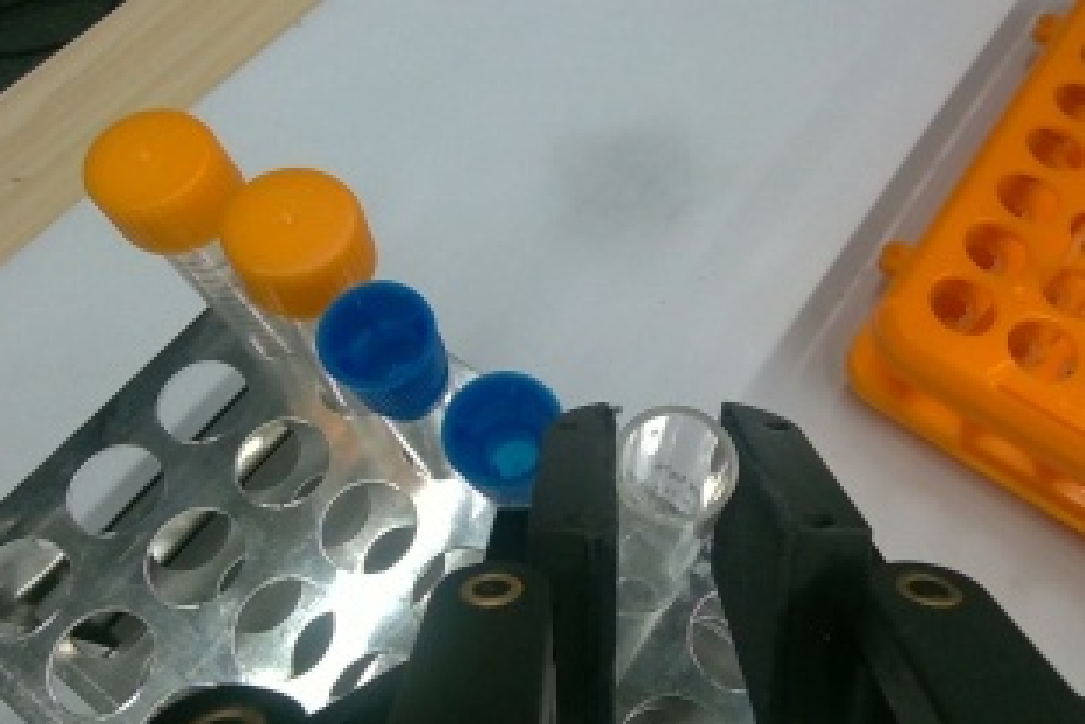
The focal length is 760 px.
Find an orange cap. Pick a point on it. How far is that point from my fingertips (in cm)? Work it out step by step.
Where the fingertips would meet: at (659, 470), depth ≈ 11.4 cm
Orange cap: at (166, 180), depth ≈ 11.6 cm
Forward = object depth - fingertip depth = 11.6 - 11.4 = 0.2 cm
Right of the fingertips ≈ -7.5 cm
Down from the fingertips ≈ -4.4 cm
Straight-line distance = √(forward² + right² + down²) = √(0.2² + (-7.5)² + (-4.4)²) = 8.7 cm
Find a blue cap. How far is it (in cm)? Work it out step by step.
Position in the image: (379, 351)
Edge pixels: (350, 387), (429, 308)
Apparent size = √((429 - 350)² + (387 - 308)²) = 112 px
Actual size ≈ 1.5 cm
Depth = focal length · actual size / apparent size = 760 · 1.5 / 112 = 10.2 cm
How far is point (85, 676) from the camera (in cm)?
13.7
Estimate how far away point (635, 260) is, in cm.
26.3
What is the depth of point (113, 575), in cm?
14.3
